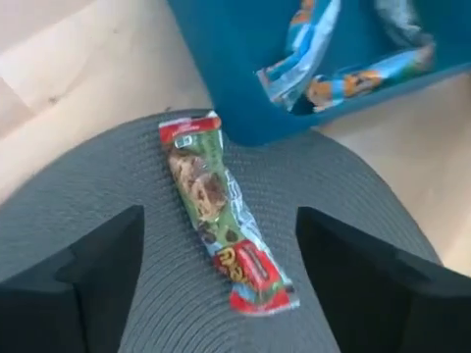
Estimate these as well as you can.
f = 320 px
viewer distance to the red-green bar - 188 mm.
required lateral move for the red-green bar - Right.
